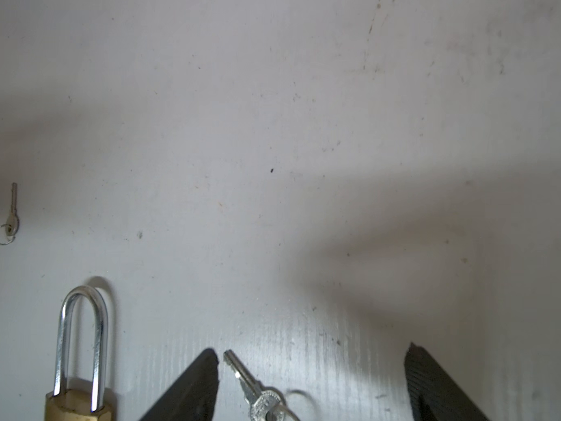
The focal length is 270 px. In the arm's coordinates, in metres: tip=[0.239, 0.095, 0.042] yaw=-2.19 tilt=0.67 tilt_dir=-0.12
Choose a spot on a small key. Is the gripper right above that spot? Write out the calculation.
Small key: at (266, 419)
Going straight down, the gripper lands at: (336, 333)
Gap right in the picture ≈ -0.037 m
Gap up in the picture ≈ -0.043 m
Picture right, in the arm's axes = (cos(yaw), sin(yaw)) = (cos(-2.19), sin(-2.19)) = (-0.580, -0.814)
Picture up, in the arm's axes = (-sin(yaw), cos(yaw)) = (0.814, -0.580)
Move = gap right × picture right + gap up × picture up = -0.037 × (-0.580, -0.814) + (-0.043) × (0.814, -0.580) = (-0.014, 0.055) m
Goal = tip + move = (0.239, 0.095) + (-0.014, 0.055) = (0.225, 0.150) m
Length of the move = √((-0.014)² + 0.055²) = 0.057 m
Lined up (within 0.02 m)? 0.057 ≥ 0.02, so no
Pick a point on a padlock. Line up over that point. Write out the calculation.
Padlock: at (77, 417)
Going straight down, the gripper lands at: (336, 333)
Gap right in the picture ≈ -0.164 m
Gap up in the picture ≈ -0.061 m
Picture right, in the arm's axes = (cos(yaw), sin(yaw)) = (cos(-2.19), sin(-2.19)) = (-0.580, -0.814)
Picture up, in the arm's axes = (-sin(yaw), cos(yaw)) = (0.814, -0.580)
Move = gap right × picture right + gap up × picture up = -0.164 × (-0.580, -0.814) + (-0.061) × (0.814, -0.580) = (0.045, 0.169) m
Goal = tip + move = (0.239, 0.095) + (0.045, 0.169) = (0.284, 0.264) m
Length of the move = √(0.045² + 0.169²) = 0.175 m
Lined up before the move (within 0.02 m)? 0.175 ≥ 0.02, so no
